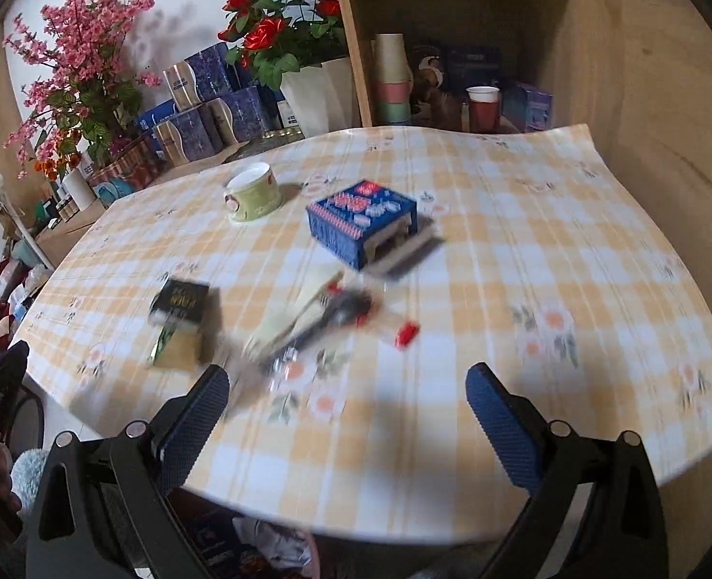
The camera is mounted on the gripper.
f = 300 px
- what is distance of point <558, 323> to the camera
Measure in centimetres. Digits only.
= 19.9
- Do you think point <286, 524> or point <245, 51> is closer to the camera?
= point <286, 524>
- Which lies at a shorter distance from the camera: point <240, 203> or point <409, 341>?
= point <409, 341>
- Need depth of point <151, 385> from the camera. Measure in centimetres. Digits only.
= 21.4
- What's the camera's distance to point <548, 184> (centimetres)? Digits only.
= 33.6
